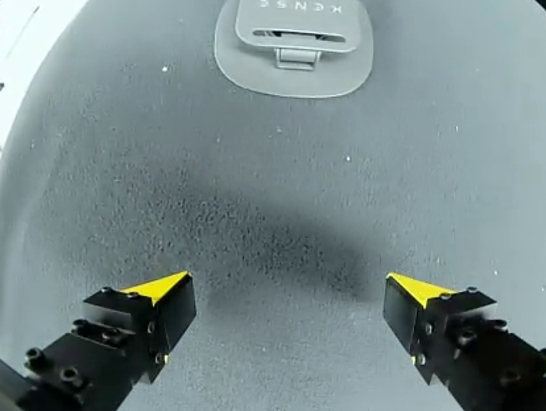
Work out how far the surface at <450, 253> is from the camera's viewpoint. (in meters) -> 0.120m
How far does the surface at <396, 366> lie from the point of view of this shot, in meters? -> 0.117m
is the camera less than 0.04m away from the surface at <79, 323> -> No
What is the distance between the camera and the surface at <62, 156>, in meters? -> 0.120m
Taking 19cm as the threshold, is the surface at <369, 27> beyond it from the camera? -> No
